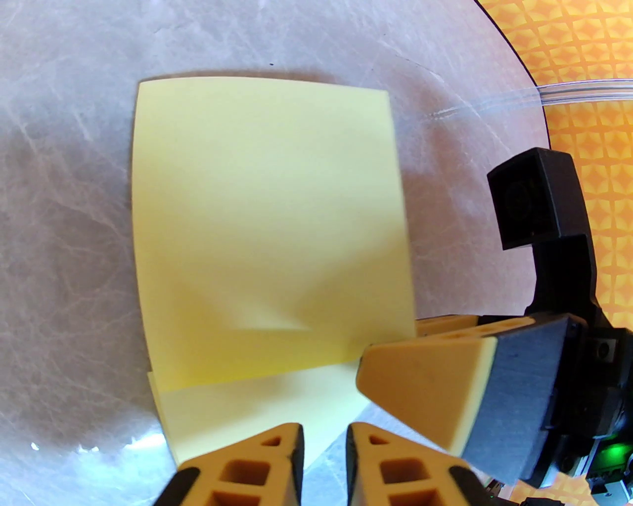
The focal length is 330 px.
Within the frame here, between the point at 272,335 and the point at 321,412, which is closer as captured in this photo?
the point at 272,335

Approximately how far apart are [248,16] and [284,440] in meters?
0.16

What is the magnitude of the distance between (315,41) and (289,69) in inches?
1.10

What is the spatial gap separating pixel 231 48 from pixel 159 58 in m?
0.03

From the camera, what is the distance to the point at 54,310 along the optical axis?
7.8 centimetres

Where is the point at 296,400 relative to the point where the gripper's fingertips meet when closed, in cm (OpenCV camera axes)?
(-0.2, 0.8, 3.3)

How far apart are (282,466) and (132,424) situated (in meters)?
0.07

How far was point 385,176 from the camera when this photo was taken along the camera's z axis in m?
0.13

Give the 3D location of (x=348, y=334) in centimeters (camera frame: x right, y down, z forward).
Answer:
(1.2, 2.6, 12.2)

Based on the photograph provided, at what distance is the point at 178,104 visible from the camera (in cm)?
9.9

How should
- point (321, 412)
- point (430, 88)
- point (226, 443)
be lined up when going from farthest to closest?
point (430, 88)
point (321, 412)
point (226, 443)

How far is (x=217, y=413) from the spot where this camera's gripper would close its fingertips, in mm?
37

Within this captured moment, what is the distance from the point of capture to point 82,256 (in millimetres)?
84

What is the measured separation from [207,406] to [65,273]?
0.226 feet

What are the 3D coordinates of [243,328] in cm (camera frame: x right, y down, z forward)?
(-2.4, 2.1, 10.9)

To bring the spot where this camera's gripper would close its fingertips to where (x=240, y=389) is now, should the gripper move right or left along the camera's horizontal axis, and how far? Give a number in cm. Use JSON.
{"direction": "left", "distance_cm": 2.2}

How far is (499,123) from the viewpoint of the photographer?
0.946 ft

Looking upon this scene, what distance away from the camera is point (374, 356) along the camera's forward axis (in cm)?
9.7

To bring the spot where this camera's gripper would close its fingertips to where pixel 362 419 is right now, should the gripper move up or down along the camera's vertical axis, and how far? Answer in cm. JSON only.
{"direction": "down", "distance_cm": 3.8}

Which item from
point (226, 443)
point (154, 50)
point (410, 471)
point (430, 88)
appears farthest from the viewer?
point (430, 88)

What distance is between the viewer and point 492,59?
300 millimetres

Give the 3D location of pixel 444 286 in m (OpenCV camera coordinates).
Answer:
(0.086, 0.014, 0.211)

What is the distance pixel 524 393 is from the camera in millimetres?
78

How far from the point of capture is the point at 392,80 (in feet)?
0.57

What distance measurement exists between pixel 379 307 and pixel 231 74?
110 mm

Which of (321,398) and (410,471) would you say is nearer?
(410,471)
